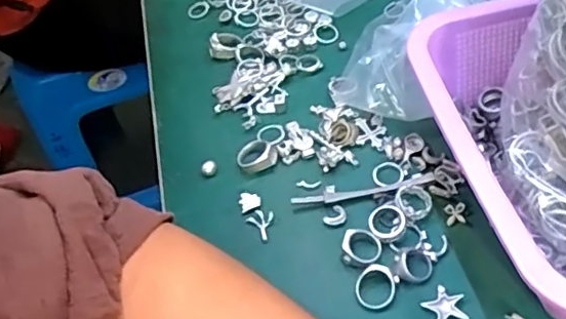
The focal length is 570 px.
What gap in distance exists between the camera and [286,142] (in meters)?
0.414

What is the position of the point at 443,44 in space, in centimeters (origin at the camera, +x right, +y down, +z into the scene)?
(10.8, -7.7, 37.1)

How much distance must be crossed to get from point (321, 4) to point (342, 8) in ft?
0.110

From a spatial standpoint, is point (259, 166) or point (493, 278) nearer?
point (493, 278)

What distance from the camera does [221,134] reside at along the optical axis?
1.427ft

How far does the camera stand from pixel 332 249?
0.357 metres

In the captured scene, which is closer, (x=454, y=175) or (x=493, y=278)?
(x=493, y=278)

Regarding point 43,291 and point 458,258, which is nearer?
point 43,291

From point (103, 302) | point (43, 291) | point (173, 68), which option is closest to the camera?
point (43, 291)

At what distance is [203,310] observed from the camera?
0.277m

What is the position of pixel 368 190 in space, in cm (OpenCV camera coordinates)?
(5.8, 2.1, 38.3)

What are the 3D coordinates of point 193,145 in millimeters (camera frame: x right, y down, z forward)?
(-64, -11, 434)

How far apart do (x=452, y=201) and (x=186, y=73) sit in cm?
25.0

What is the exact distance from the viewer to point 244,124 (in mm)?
436

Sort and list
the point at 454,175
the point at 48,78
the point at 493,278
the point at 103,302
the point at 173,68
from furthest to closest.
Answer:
the point at 48,78 → the point at 173,68 → the point at 454,175 → the point at 493,278 → the point at 103,302

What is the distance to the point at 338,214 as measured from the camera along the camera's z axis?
0.374 metres

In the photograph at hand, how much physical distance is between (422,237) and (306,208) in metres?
0.078

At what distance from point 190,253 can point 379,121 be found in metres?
0.182

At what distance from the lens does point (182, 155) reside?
42.9cm

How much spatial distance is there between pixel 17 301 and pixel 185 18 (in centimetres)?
36.3

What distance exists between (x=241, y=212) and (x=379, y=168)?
0.098 metres

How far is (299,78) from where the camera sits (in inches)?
18.28

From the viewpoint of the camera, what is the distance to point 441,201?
36.9 centimetres
